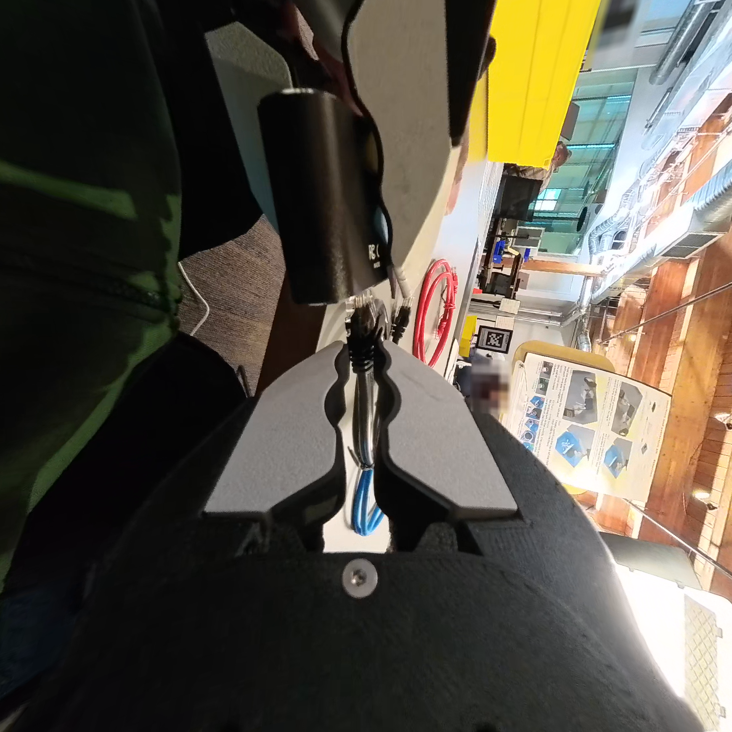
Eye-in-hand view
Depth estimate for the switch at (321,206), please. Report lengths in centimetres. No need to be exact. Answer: ~8 cm.
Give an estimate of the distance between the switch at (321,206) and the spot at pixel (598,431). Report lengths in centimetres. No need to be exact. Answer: ~88 cm.
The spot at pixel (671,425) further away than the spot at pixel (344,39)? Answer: Yes.
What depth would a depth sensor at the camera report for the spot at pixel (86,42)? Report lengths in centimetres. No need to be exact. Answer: ~12 cm.
